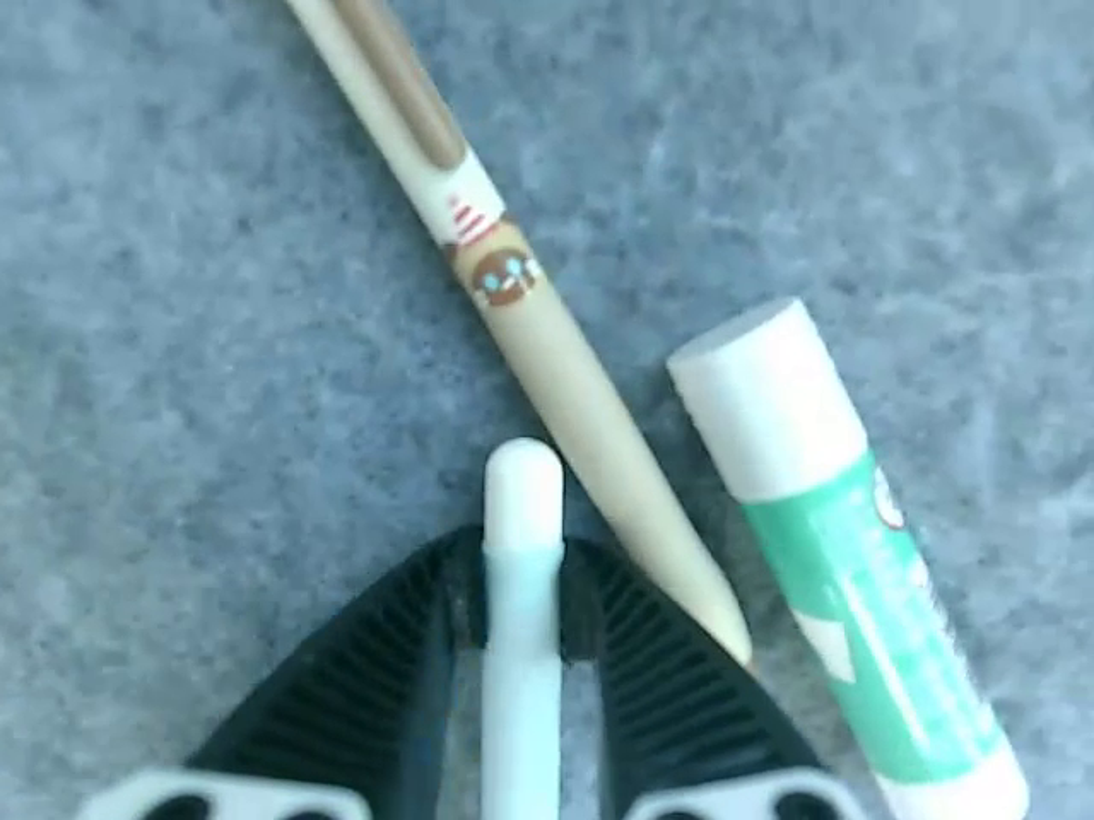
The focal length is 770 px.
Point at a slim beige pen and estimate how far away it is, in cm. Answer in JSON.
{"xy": [363, 43], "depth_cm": 9.1}
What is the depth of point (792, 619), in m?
0.12
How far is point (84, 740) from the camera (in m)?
0.12
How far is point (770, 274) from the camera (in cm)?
10.8
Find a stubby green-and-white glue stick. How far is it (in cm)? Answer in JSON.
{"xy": [758, 383], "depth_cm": 9.5}
